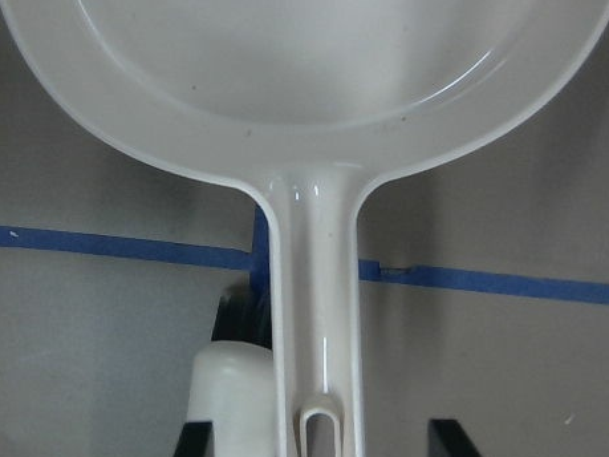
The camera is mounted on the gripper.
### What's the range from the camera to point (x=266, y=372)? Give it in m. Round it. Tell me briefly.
0.24 meters.

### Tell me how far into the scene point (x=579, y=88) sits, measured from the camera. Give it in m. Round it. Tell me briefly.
Point (x=579, y=88) sits about 0.27 meters away.

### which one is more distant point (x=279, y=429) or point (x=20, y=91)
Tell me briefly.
Probably point (x=20, y=91).

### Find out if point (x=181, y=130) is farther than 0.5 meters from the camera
No

